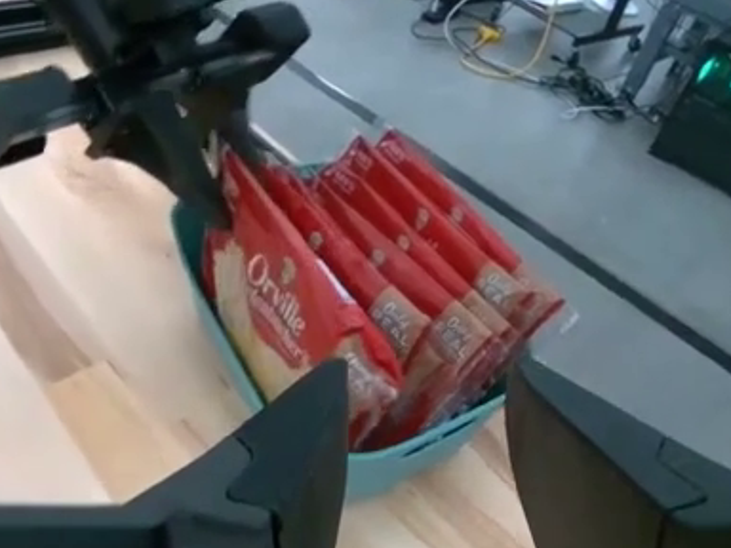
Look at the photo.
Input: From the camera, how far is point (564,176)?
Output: Approx. 2309 millimetres.
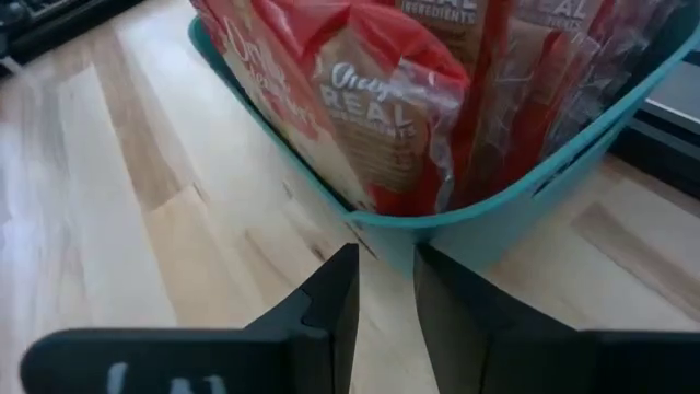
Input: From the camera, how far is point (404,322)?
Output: Approx. 159 millimetres.
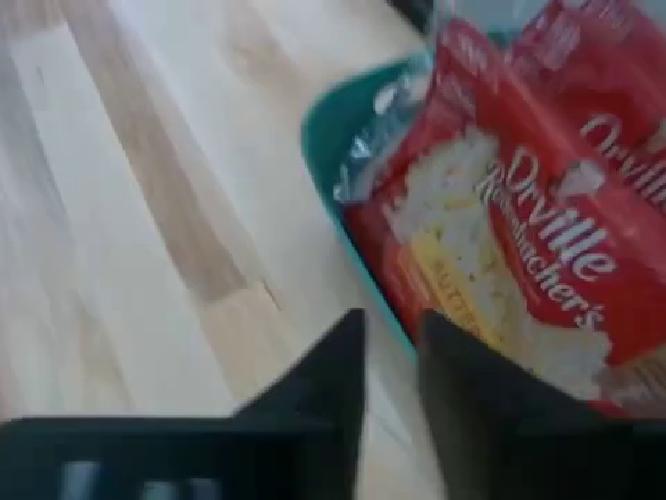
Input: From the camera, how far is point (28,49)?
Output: Approx. 332 millimetres.
